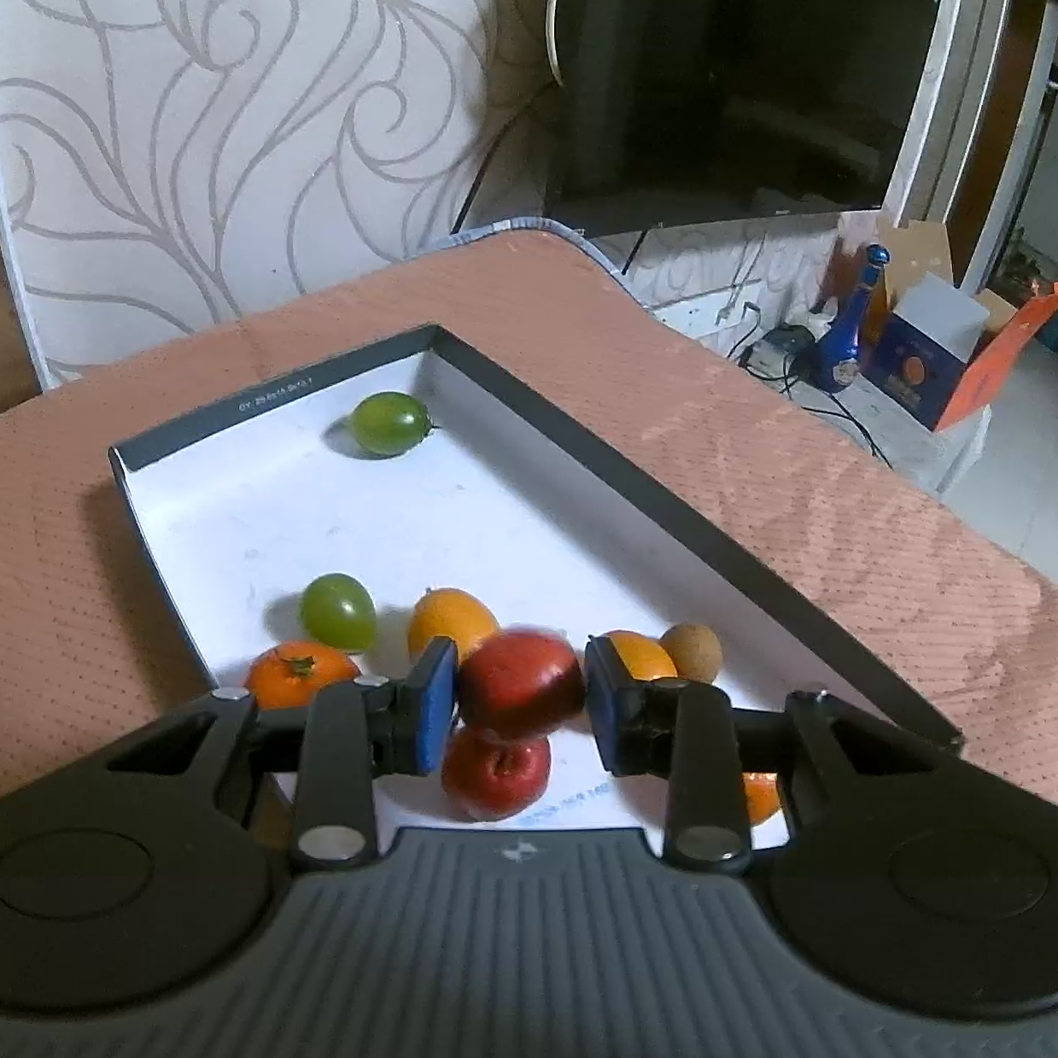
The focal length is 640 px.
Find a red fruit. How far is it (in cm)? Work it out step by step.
Position in the image: (521, 683)
Endpoints: (511, 631), (528, 739)
Apparent size = sqrt((528 - 511)^2 + (739 - 631)^2) = 109 px
Real size: about 2.5 cm
Depth = focal length * real size / apparent size = 640 * 2.5 / 109 = 14.7 cm
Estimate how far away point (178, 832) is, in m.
0.057
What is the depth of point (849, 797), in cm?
6.3
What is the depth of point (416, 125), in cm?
48.1
